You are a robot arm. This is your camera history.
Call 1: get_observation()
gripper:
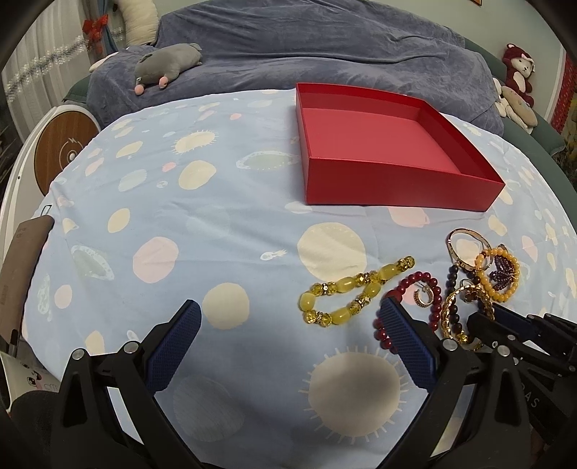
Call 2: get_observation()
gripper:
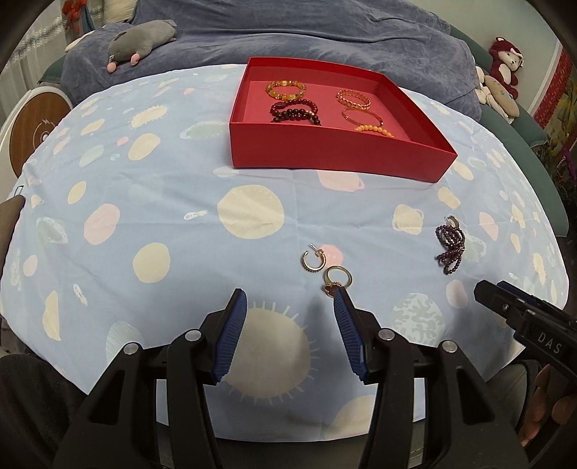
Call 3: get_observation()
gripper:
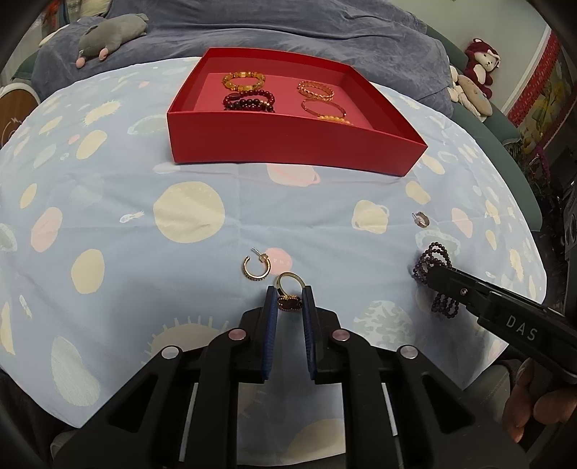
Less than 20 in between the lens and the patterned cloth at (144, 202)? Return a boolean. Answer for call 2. True
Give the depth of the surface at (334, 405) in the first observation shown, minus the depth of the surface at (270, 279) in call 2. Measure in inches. -1.8 in
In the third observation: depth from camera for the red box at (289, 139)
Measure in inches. 6.4 in
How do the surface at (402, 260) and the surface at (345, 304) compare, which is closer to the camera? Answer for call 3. The surface at (345, 304)
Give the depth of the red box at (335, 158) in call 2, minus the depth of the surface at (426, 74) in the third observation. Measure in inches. -25.1 in
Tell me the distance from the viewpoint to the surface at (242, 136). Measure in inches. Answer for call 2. 6.5 in
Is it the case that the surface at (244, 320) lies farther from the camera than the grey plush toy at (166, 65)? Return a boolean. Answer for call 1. False
